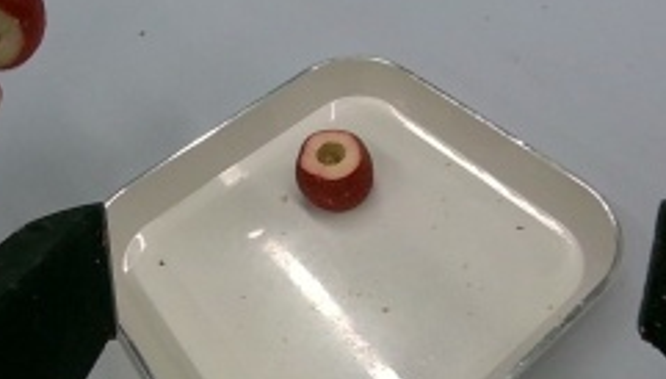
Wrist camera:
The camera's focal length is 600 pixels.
- Along the viewing direction, how far away is pixel (346, 189)?
- Roughly 22.2 cm.
- Work out how much farther pixel (4, 214) lies from the camera than pixel (415, 222) does.
- Estimated 4.0 cm.
- Work out how far pixel (421, 195) is from the camera's viewpoint.
- It's about 23.3 cm away.
- Work out how far pixel (4, 214) is from pixel (219, 139).
- Looks like 10.5 cm.
- Work out how far pixel (219, 139) is from the camera's viewpoint.
- Approximately 25.3 cm.
